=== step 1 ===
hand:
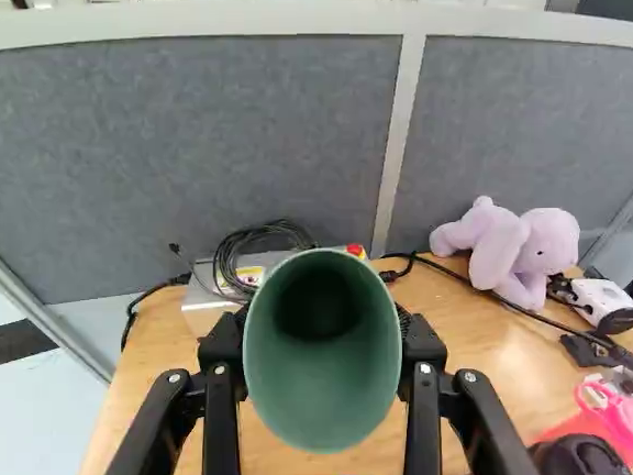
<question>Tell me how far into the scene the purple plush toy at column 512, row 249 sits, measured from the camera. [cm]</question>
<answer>approx. 47 centimeters</answer>
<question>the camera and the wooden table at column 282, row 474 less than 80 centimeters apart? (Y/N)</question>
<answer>Y</answer>
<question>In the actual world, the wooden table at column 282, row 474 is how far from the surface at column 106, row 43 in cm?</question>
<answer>approx. 66 centimeters</answer>
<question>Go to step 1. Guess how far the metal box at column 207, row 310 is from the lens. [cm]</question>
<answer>approx. 45 centimeters</answer>
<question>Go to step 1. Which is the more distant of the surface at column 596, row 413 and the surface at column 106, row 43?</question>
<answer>the surface at column 106, row 43</answer>
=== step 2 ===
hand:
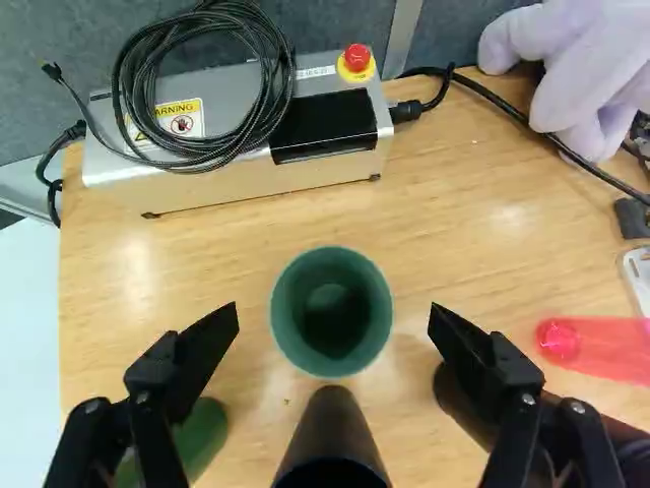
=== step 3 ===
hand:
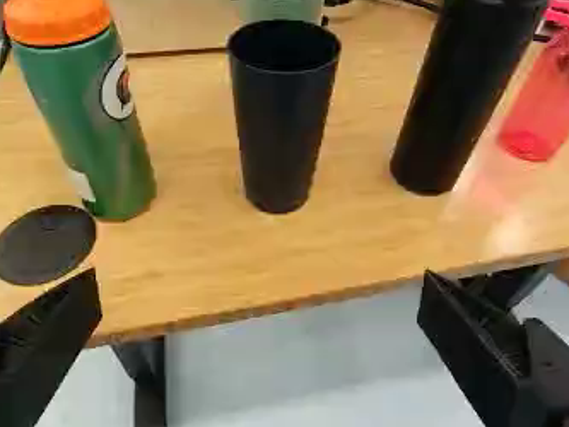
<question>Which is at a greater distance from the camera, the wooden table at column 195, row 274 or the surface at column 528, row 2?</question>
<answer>the wooden table at column 195, row 274</answer>
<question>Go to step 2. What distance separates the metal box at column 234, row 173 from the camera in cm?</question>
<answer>approx. 29 centimeters</answer>
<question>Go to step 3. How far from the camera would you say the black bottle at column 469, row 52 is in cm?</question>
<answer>approx. 32 centimeters</answer>
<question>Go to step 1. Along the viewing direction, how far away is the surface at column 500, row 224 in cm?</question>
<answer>approx. 50 centimeters</answer>
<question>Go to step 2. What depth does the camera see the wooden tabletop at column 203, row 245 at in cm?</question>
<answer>approx. 35 centimeters</answer>
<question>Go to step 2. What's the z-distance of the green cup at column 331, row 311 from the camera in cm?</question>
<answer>approx. 32 centimeters</answer>
